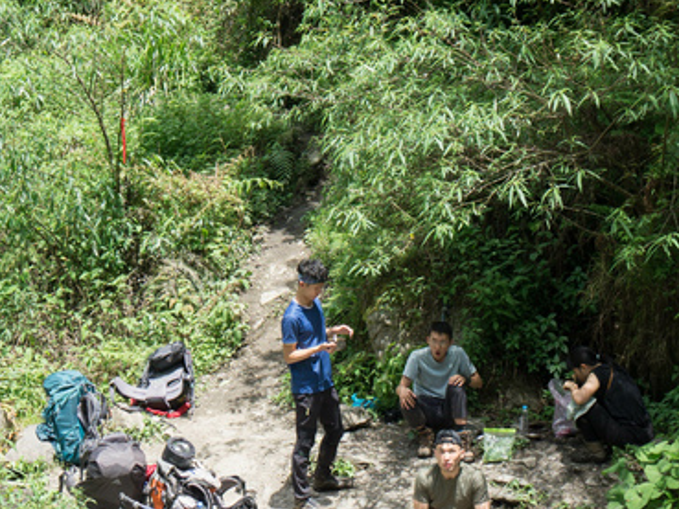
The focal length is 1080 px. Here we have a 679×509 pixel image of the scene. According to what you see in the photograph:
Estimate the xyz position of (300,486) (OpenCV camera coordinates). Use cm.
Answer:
(-24, 146, 715)

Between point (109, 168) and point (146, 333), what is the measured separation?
1.77m

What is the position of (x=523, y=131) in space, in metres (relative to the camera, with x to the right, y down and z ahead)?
(1.22, -0.82, 7.03)

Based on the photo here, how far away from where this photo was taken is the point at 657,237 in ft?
21.4

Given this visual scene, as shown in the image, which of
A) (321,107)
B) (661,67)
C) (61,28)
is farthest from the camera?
(61,28)

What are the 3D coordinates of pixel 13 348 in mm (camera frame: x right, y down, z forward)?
(-2566, 716, 8745)

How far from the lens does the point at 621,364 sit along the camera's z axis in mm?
7529

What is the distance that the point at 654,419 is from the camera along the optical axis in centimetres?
705

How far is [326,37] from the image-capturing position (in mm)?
8528

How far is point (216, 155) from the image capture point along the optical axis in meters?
11.1

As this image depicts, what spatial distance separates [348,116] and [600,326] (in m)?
2.38

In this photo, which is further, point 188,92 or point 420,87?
point 188,92

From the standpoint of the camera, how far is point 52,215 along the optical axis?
9.73 m

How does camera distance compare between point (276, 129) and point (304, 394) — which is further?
point (276, 129)

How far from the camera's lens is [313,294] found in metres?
6.56

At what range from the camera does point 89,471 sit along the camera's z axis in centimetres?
657

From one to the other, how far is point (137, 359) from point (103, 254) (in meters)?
1.26

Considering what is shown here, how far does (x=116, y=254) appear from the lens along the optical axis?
9.73 meters

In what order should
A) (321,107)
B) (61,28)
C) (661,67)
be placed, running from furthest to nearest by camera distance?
(61,28)
(321,107)
(661,67)

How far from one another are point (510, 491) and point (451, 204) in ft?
6.18

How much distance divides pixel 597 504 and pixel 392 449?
1.53m

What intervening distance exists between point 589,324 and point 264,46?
17.3 feet

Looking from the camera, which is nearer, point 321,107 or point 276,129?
point 321,107
